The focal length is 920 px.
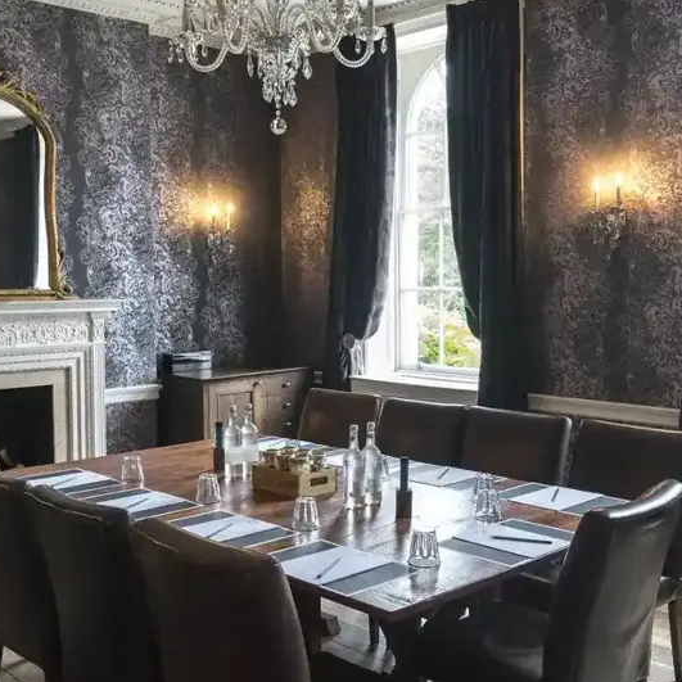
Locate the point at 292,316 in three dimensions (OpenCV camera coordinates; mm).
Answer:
(-342, -171, 6418)

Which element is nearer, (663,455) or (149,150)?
(663,455)

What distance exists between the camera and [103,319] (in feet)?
17.6

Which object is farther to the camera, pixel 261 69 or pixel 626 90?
pixel 626 90

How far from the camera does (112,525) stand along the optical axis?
85.3 inches

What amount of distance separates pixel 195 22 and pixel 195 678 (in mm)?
2244

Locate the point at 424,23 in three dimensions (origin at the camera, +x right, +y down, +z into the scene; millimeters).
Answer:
(499, -1899, 5498)

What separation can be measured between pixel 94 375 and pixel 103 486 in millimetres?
2344

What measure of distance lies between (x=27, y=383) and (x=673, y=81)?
12.2ft

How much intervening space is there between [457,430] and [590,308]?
4.44 feet

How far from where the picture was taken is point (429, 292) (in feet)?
19.0

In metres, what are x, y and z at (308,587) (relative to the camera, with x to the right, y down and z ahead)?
(-0.08, 0.58, 2.15)

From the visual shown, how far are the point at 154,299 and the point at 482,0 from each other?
2635mm

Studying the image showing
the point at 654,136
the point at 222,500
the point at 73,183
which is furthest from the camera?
the point at 73,183

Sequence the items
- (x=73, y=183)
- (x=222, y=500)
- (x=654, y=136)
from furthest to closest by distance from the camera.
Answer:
(x=73, y=183), (x=654, y=136), (x=222, y=500)

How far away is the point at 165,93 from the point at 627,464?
386 centimetres

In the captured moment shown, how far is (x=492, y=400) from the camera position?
496 cm

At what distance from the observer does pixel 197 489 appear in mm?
3020

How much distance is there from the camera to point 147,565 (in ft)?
6.57

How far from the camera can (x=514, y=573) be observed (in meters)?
2.27

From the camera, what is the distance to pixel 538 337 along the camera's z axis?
497cm

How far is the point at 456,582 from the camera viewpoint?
217cm

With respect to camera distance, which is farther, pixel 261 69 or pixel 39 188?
pixel 39 188
